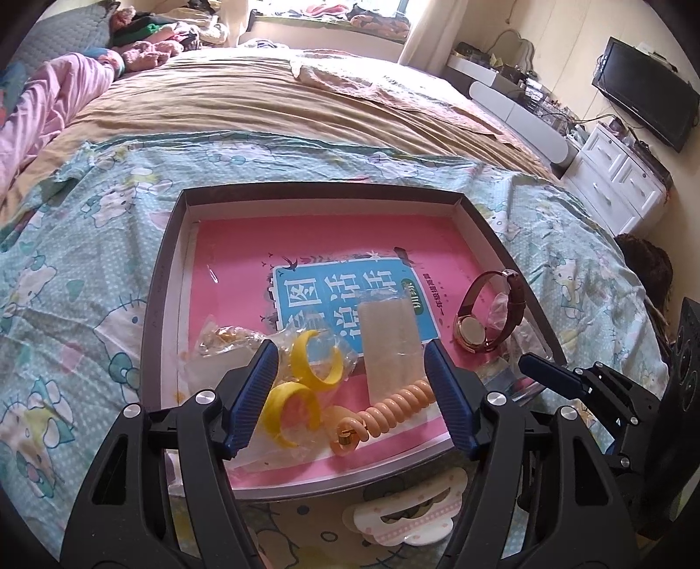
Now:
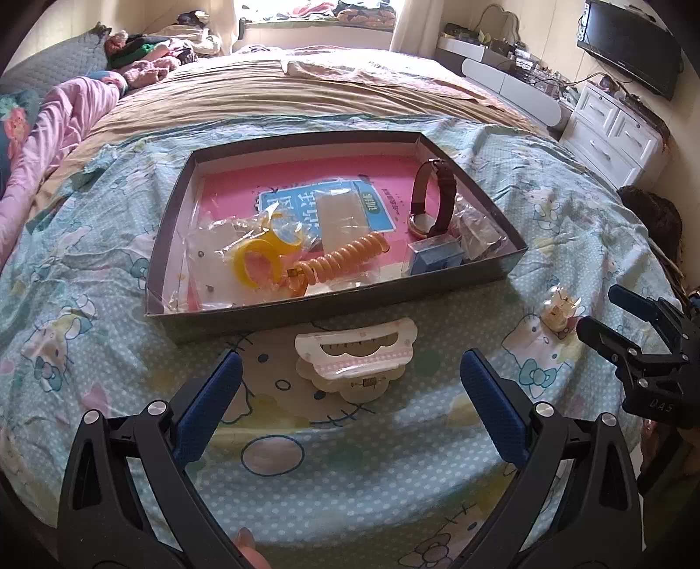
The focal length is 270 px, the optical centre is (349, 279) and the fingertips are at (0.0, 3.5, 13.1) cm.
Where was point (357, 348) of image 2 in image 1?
[414, 511]
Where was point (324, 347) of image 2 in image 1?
[384, 518]
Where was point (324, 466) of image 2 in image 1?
out of view
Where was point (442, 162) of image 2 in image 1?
[516, 278]
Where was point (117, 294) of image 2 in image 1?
[97, 404]
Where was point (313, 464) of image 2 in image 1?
out of view
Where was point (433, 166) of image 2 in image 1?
[507, 282]
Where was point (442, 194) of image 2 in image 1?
[509, 316]
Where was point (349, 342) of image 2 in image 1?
[408, 508]
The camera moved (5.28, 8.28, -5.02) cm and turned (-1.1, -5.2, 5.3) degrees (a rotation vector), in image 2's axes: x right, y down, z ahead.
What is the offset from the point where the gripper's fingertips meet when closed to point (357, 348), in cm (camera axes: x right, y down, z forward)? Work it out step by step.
In image 1: (414, 511)
Lens distortion: too large to triangulate
Depth by eye ≈ 15.6 cm
Right of the camera = (x - centre x) * depth / focal length = (357 - 349) * 15.6 / 270 = 0.5 cm
Down from the camera = (y - centre y) * depth / focal length = (348 - 279) * 15.6 / 270 = 4.0 cm
From the fingertips = (right, down, depth) - fingertips = (0.5, 4.0, 15.6) - (0.0, 3.5, 13.1) = (0.5, 0.5, 2.5) cm
Between the fingers? no
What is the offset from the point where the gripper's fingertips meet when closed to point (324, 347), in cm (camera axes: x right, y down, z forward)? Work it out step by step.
In image 1: (384, 518)
Lens distortion: too large to triangulate
Depth by eye ≈ 15.1 cm
Right of the camera = (x - centre x) * depth / focal length = (324 - 349) * 15.1 / 270 = -1.4 cm
Down from the camera = (y - centre y) * depth / focal length = (347 - 279) * 15.1 / 270 = 3.8 cm
From the fingertips = (right, down, depth) - fingertips = (-1.4, 3.8, 15.1) - (0.0, 3.5, 13.1) = (-1.4, 0.3, 2.0) cm
Between the fingers? no
